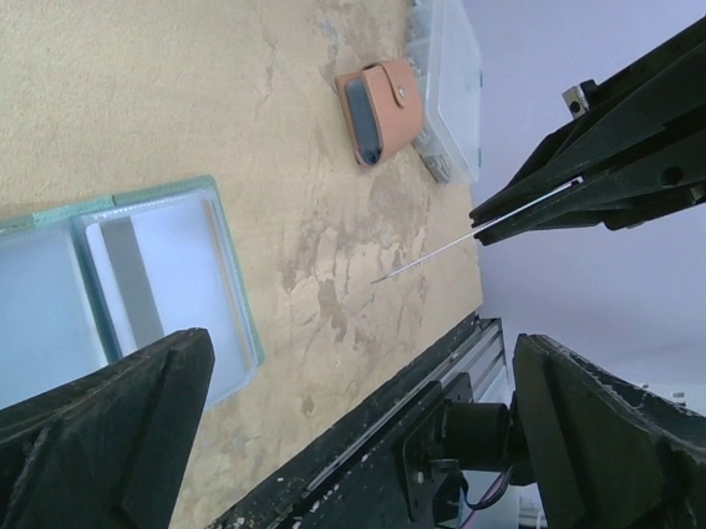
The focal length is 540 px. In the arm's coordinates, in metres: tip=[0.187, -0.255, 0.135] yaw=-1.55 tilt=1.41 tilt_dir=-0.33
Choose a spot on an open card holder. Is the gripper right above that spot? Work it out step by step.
Open card holder: at (77, 301)
Going straight down, the gripper lands at: (61, 366)
Gap right in the image: about -0.010 m, ignoring height (the point only appears right of the landing spot because of the viewpoint)
Gap up in the image: about 0.020 m
Image right, in the arm's axes = (cos(yaw), sin(yaw)) = (cos(-1.55), sin(-1.55)) = (0.021, -1.000)
Image up, in the arm's axes = (-sin(yaw), cos(yaw)) = (1.000, 0.021)
Move = gap right * image right + gap up * image up = -0.010 * (0.021, -1.000) + 0.020 * (1.000, 0.021) = (0.020, 0.010) m
New position = tip + move = (0.187, -0.255) + (0.020, 0.010) = (0.207, -0.245) m
Length of the move = sqrt(0.020^2 + 0.010^2) = 0.022 m
Lined up (within 0.02 m)? 0.022 >= 0.02, so no
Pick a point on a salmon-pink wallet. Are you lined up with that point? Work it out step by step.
Salmon-pink wallet: at (382, 110)
Going straight down, the gripper lands at: (61, 366)
Gap right in the image: about 0.193 m
Gap up in the image: about 0.222 m
Image right, in the arm's axes = (cos(yaw), sin(yaw)) = (cos(-1.55), sin(-1.55)) = (0.021, -1.000)
Image up, in the arm's axes = (-sin(yaw), cos(yaw)) = (1.000, 0.021)
Move = gap right * image right + gap up * image up = 0.193 * (0.021, -1.000) + 0.222 * (1.000, 0.021) = (0.226, -0.188) m
New position = tip + move = (0.187, -0.255) + (0.226, -0.188) = (0.413, -0.443) m
Length of the move = sqrt(0.226^2 + (-0.188)^2) = 0.294 m
Lined up (within 0.02 m)? 0.294 >= 0.02, so no
